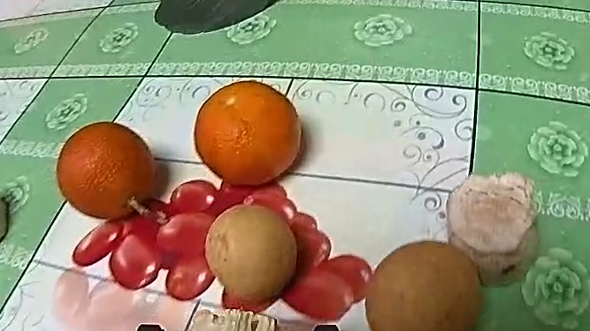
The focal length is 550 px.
- need width of the orange at [245, 125]
(in cm)
= 3.2
- Who's farther from the camera here, the orange at [245, 125] or the brown round fruit at [422, 297]?
= orange
